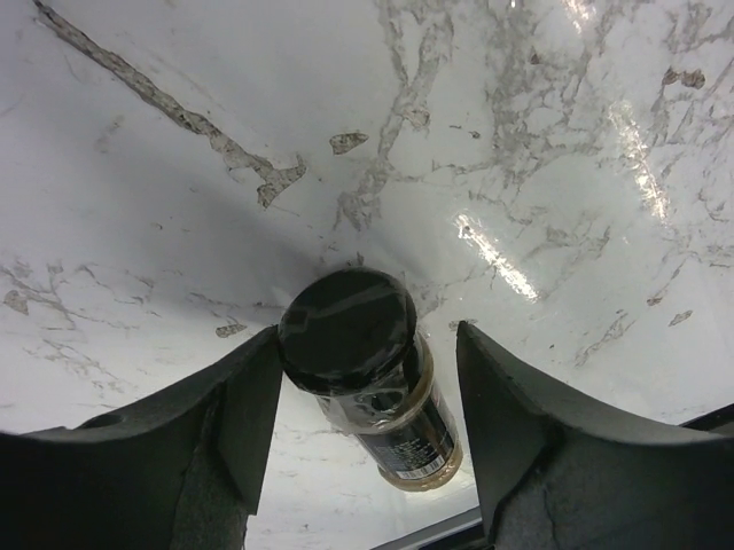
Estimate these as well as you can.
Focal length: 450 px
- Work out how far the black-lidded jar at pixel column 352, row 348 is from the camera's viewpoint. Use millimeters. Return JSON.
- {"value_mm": 124}
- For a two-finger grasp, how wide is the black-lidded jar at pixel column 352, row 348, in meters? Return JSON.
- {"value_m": 0.037}
